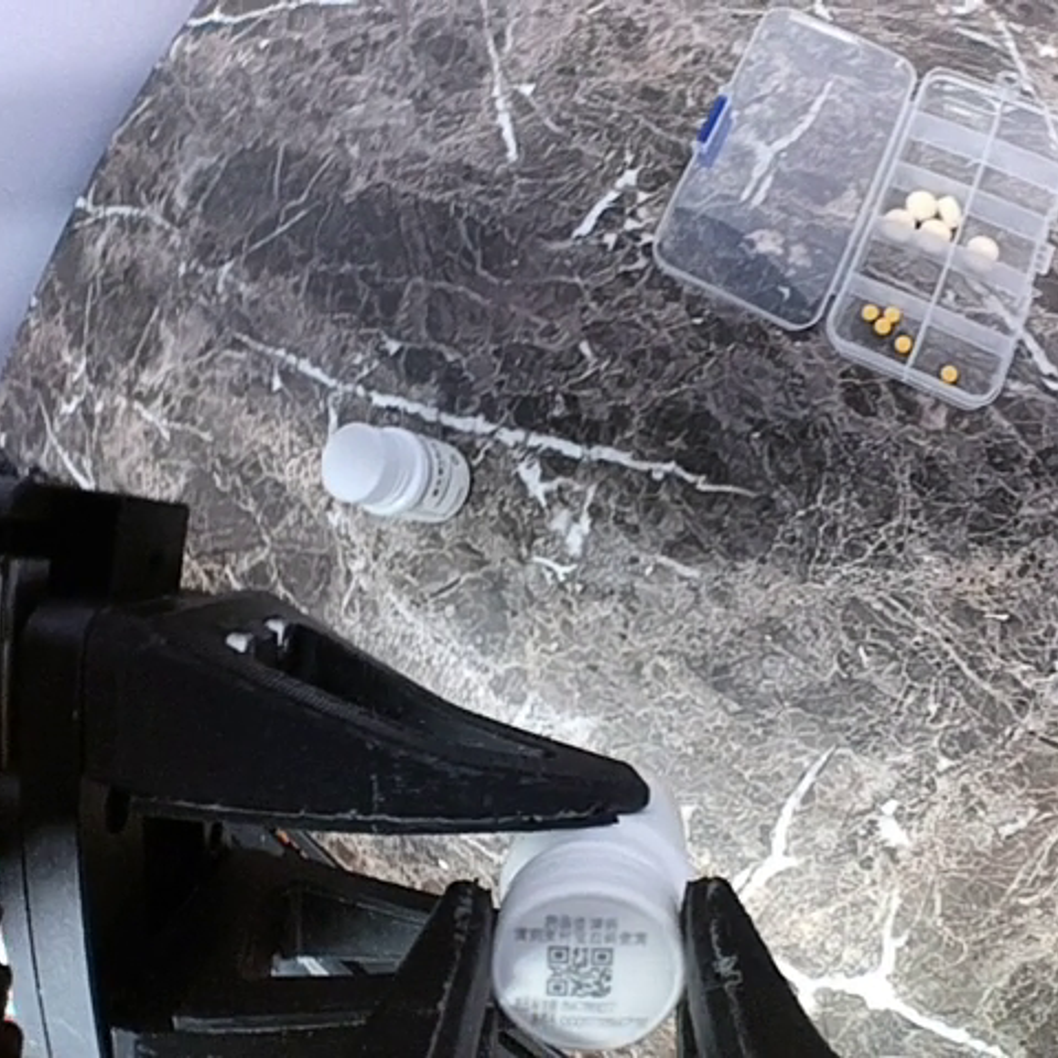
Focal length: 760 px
Operator: Would the right arm have the shorter reach to the pill box at (x=821, y=133), if arms stood at the photo's left and right edges?
A: yes
B: no
Robot: A
Operator: If each were laid down on its own shelf, which would need the longer shelf, the small white bottle at (x=391, y=472) or the pill box at (x=821, y=133)?
A: the small white bottle
B: the pill box
Robot: B
Operator: If a camera held a short fixed distance away must tile images to capture a whole object, which of the pill box at (x=821, y=133) or the small white bottle at (x=391, y=472) would need fewer tiles?
A: the pill box
B: the small white bottle
Robot: B
